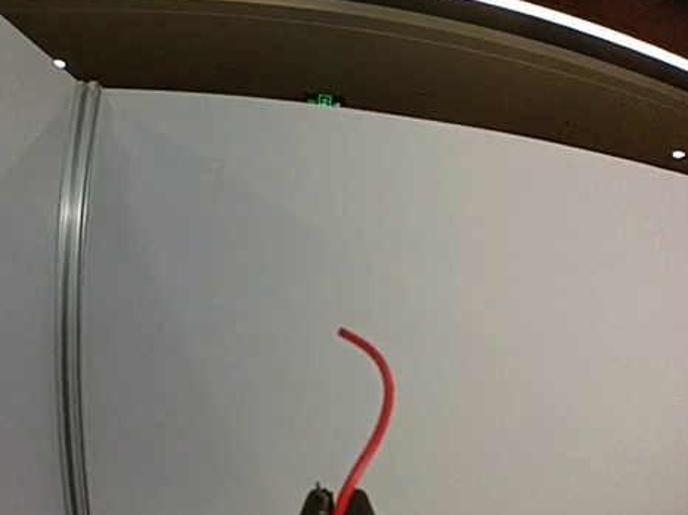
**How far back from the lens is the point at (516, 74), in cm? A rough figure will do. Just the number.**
243

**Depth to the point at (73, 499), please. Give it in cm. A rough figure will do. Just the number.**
57

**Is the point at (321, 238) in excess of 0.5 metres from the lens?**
yes

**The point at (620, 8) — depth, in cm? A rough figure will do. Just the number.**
209

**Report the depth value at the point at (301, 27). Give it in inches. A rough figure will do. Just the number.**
89

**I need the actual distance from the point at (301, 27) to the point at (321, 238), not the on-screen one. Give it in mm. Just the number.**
1962

